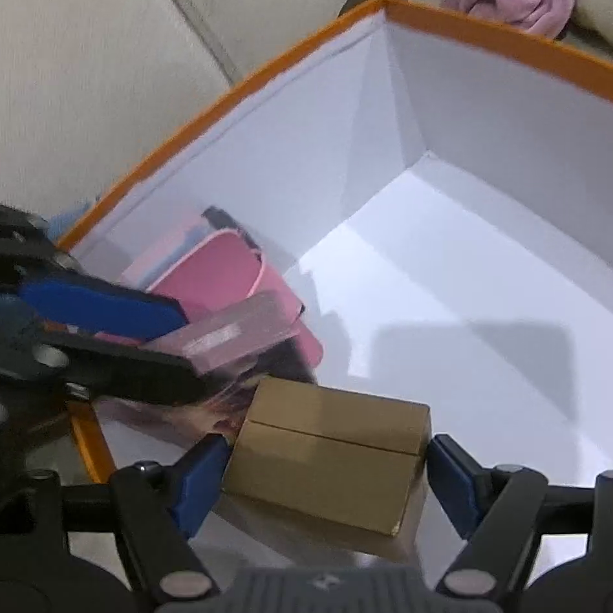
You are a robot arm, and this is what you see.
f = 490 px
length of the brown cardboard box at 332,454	5.2 cm
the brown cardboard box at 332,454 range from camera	12.9 cm
